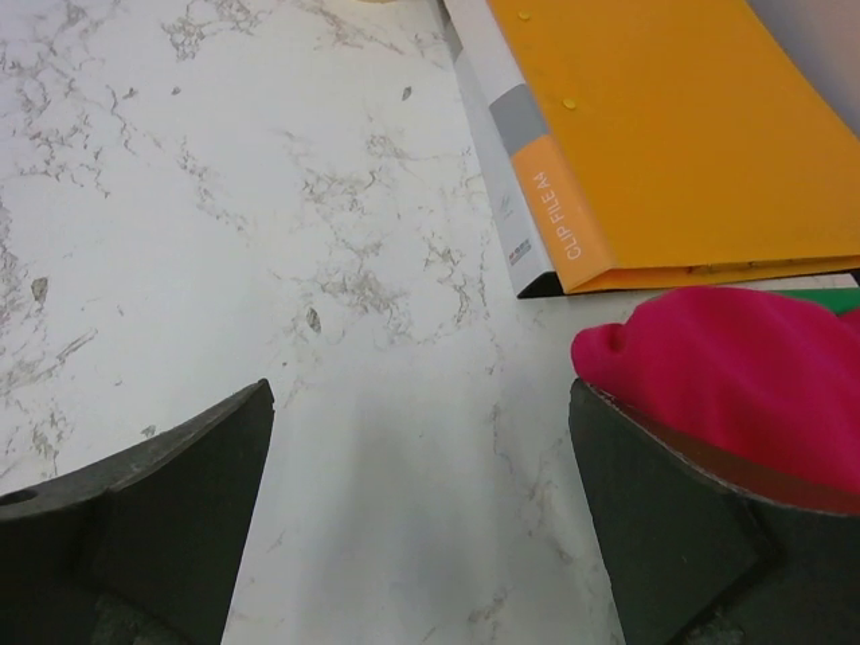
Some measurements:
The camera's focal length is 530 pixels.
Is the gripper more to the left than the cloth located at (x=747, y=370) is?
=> yes
